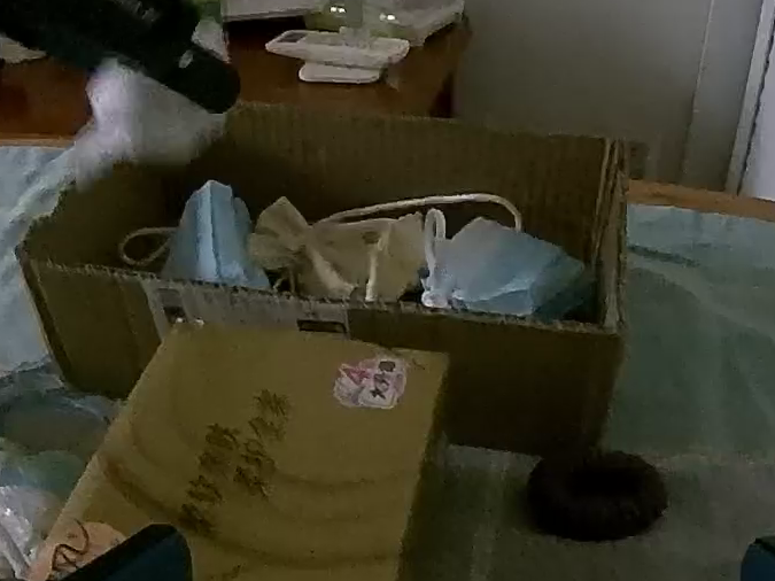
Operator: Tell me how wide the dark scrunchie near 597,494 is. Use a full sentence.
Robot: The width of the dark scrunchie near 597,494 is 4.7 cm.
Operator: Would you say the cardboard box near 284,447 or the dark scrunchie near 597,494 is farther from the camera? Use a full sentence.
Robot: From the camera's viewpoint, the farther of the cardboard box near 284,447 and the dark scrunchie near 597,494 is the dark scrunchie.
